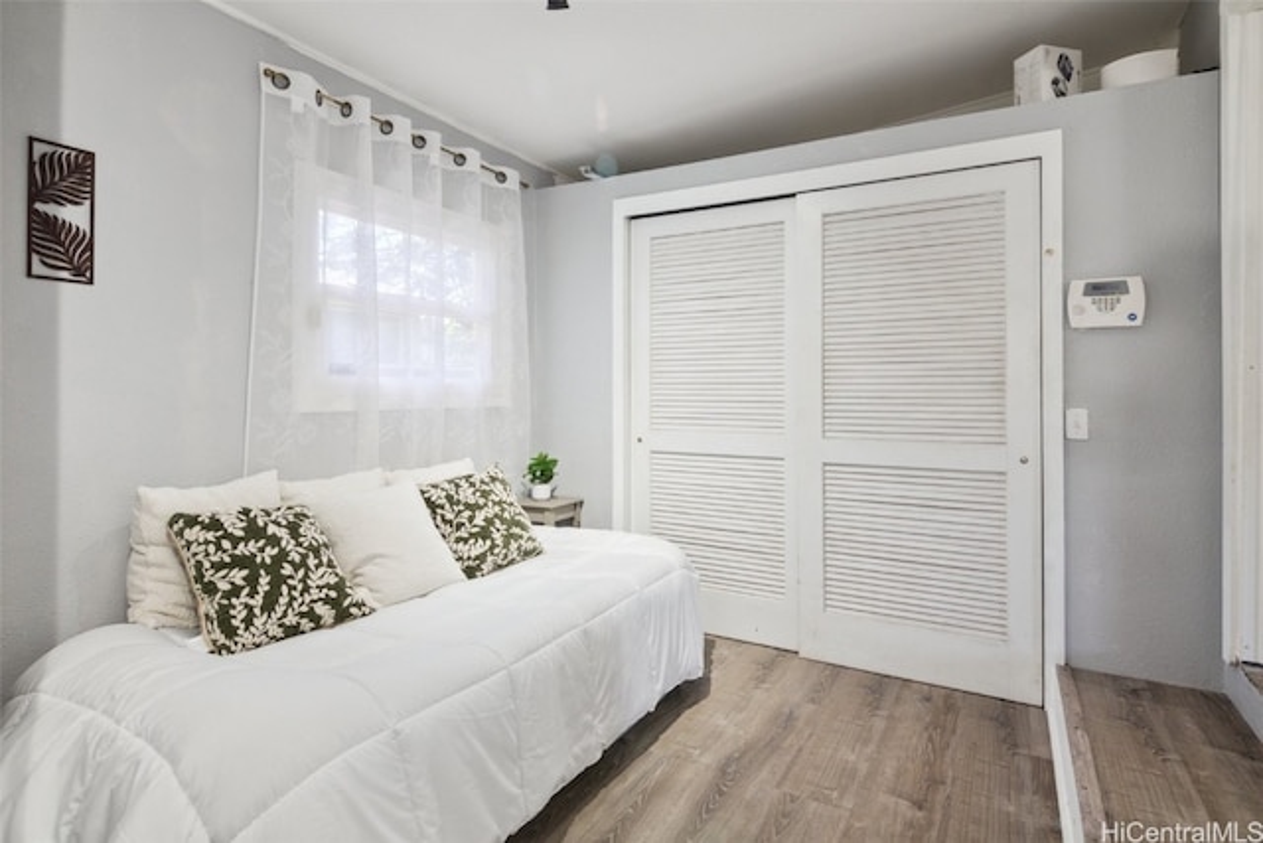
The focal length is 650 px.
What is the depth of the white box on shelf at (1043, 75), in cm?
257.0
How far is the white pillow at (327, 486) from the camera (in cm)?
244.5
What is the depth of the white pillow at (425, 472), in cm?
276.2
